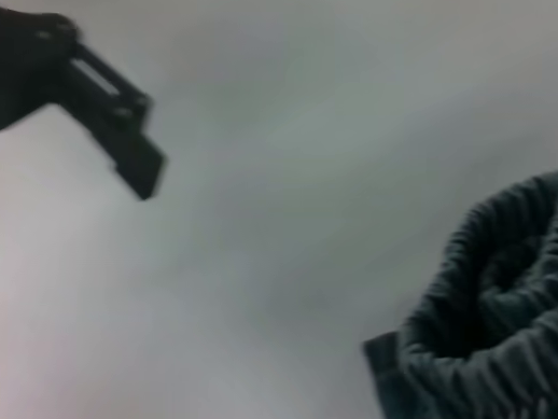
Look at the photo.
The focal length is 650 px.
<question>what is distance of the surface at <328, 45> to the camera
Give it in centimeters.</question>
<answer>~42.6 cm</answer>
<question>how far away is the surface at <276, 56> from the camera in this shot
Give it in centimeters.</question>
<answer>~43.8 cm</answer>
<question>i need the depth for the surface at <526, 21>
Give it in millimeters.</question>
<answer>~380 mm</answer>
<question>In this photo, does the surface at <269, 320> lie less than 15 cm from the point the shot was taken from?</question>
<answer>no</answer>
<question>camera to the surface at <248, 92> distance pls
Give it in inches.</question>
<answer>~17.0 in</answer>
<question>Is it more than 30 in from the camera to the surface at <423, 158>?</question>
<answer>no</answer>
